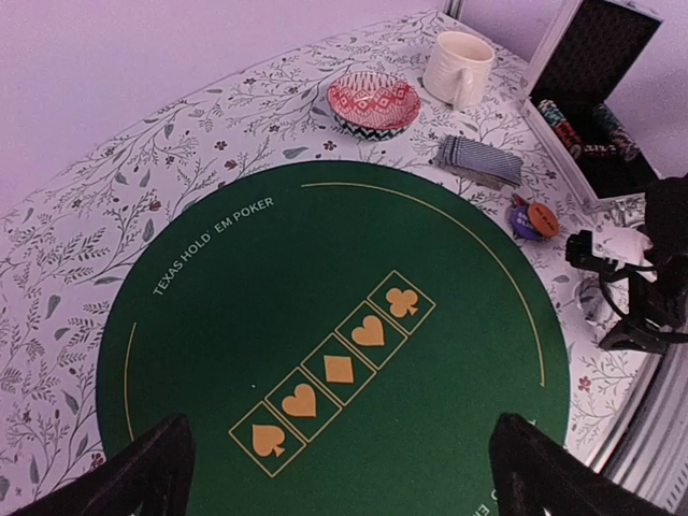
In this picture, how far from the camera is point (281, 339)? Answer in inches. Approximately 13.0 in.
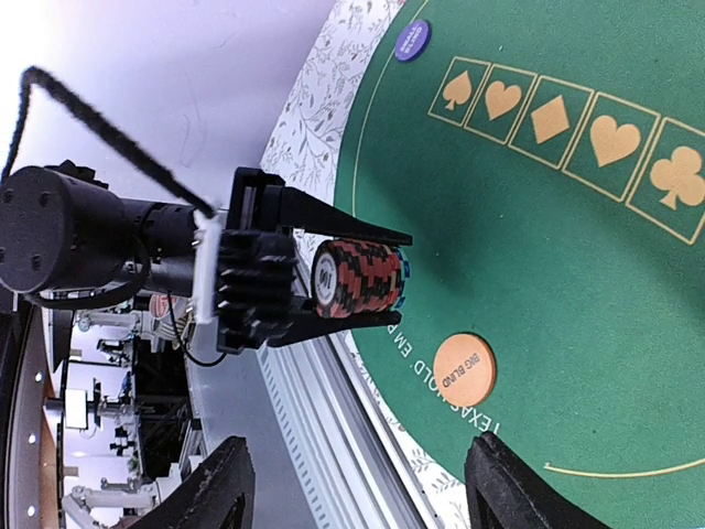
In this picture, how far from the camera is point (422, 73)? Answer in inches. Approximately 11.9 in.
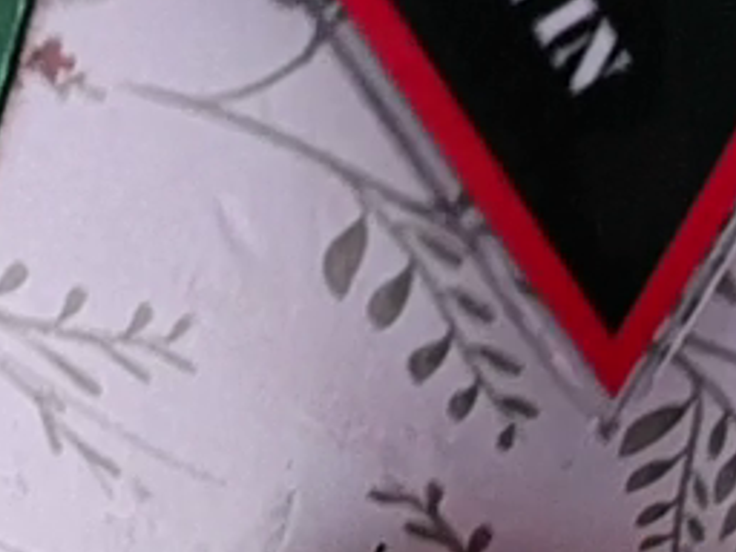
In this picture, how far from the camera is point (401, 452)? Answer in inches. Approximately 3.6 in.
